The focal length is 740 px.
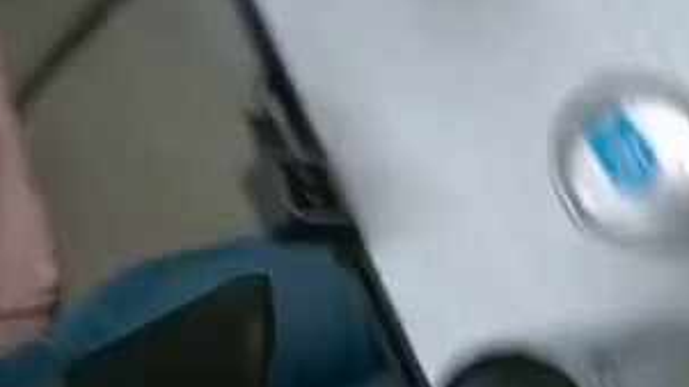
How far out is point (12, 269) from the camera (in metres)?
2.058

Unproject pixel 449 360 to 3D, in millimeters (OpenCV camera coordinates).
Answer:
(59, 92, 405)

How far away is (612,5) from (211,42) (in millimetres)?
1484

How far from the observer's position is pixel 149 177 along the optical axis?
1864mm

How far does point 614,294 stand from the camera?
34.6 centimetres

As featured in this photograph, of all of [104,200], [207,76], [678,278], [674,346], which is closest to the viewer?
[674,346]

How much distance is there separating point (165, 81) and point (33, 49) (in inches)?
23.79

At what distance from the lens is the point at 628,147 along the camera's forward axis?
214 millimetres

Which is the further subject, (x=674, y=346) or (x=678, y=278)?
(x=678, y=278)

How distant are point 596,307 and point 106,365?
0.313 meters

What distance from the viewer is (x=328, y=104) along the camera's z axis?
1.562 ft

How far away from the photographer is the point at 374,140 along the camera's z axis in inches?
17.75

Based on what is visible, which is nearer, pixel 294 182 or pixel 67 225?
pixel 294 182

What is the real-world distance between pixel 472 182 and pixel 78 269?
179.1 cm

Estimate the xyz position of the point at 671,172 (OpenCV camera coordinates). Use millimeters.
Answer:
(95, -6, 204)

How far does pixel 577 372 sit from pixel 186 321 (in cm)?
14.7

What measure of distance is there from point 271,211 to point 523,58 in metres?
0.161

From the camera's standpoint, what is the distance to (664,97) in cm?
21.0

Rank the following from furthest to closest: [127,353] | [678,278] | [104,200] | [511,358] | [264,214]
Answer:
1. [104,200]
2. [264,214]
3. [678,278]
4. [511,358]
5. [127,353]

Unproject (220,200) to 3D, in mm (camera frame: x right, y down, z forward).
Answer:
(-262, 14, 1702)

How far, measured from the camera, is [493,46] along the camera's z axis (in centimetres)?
40.1

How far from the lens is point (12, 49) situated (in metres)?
2.309

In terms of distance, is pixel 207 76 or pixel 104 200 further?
pixel 104 200
